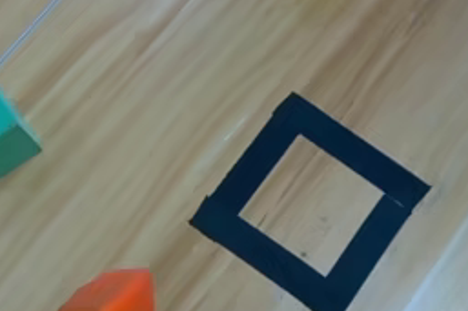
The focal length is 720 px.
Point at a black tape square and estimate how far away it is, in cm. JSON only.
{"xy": [326, 293], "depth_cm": 40.9}
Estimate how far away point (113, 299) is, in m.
0.114
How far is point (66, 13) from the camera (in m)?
0.440
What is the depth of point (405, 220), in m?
0.421
